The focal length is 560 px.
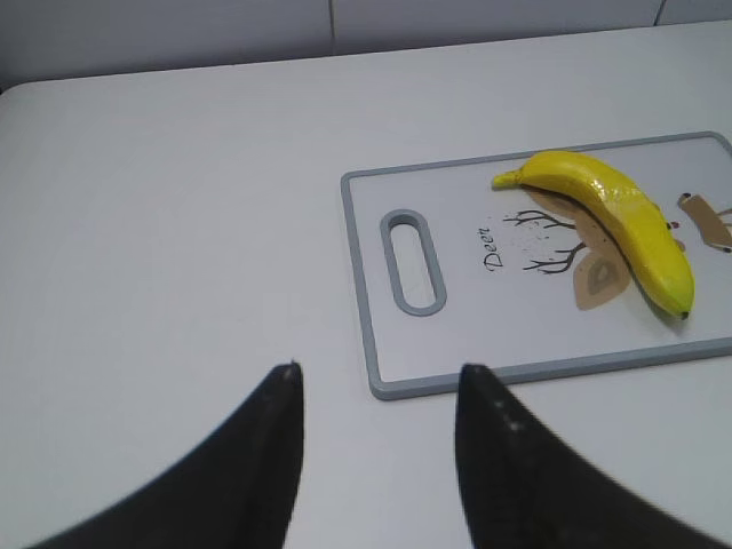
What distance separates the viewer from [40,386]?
1.293ft

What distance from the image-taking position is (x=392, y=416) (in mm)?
366

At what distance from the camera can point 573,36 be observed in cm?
66.6

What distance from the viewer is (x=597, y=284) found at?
0.420 meters

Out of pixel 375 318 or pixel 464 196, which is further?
pixel 464 196

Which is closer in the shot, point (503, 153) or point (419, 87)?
point (503, 153)

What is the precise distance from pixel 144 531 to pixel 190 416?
0.332 metres

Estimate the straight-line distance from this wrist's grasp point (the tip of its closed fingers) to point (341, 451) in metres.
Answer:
0.250

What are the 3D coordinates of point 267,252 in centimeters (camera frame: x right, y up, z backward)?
(-8.5, 0.5, -46.7)

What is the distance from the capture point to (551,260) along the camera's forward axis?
0.438 meters

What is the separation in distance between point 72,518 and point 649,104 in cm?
59.9

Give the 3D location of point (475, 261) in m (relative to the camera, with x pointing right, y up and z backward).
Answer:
(0.084, -0.003, -0.442)

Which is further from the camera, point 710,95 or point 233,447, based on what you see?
point 710,95

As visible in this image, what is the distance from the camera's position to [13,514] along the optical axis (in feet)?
1.105

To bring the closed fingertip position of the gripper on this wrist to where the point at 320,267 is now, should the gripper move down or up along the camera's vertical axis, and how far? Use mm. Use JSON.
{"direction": "up", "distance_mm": 25}

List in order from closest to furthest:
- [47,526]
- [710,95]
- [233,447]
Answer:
[233,447]
[47,526]
[710,95]

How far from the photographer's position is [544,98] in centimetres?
58.7

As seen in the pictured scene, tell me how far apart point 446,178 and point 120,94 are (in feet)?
1.283

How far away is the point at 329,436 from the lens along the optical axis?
35.9cm

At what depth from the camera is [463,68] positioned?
0.634m

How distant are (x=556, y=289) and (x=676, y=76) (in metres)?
0.337

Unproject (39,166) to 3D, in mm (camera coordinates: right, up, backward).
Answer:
(-325, 90, -559)

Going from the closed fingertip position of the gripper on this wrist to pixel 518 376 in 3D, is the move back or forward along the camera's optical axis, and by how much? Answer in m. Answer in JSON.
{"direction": "forward", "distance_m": 0.257}

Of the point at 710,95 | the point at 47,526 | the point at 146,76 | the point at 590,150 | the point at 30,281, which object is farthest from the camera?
the point at 146,76

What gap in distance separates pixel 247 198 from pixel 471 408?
43.6 cm

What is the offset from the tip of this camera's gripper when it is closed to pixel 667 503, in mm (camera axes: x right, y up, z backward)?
(169, -108, -204)

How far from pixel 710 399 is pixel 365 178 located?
1.032 feet
